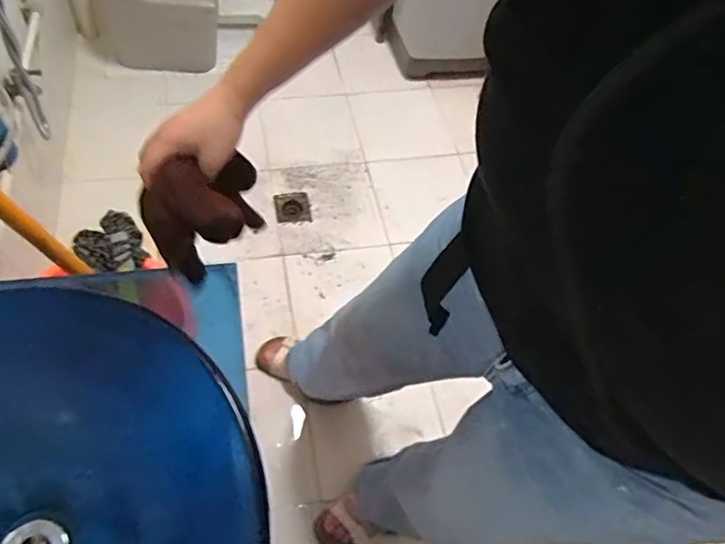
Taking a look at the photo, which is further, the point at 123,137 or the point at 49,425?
the point at 123,137

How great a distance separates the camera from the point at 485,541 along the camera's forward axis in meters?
0.714

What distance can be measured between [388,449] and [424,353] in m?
0.582

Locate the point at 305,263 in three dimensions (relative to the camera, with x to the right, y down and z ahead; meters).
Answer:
(-0.155, -0.026, 1.452)

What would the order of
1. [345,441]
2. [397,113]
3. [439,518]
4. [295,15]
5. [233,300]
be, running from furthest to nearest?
[397,113]
[345,441]
[439,518]
[233,300]
[295,15]

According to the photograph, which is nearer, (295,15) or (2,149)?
(295,15)

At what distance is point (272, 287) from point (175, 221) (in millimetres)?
836

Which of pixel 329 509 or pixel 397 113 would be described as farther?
pixel 397 113

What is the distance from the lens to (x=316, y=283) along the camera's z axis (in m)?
1.428

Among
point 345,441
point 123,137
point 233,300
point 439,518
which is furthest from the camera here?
point 123,137

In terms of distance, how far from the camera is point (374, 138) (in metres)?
1.723

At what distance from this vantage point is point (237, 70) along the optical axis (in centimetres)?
48.2

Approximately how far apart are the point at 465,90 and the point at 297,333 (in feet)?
3.364

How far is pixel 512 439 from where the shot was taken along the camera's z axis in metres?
0.549

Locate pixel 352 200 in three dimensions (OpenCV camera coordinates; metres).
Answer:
(-0.034, -0.211, 1.570)

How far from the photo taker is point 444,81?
1.813m

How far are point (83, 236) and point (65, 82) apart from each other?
2.248 feet

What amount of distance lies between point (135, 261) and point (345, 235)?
632 mm

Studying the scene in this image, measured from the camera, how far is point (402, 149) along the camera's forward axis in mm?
1760

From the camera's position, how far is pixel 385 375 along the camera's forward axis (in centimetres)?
88.5

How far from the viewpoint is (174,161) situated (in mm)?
514

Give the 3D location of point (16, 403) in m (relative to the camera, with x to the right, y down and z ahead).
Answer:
(-0.330, 0.124, 0.504)

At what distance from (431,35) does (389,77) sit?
0.180 metres
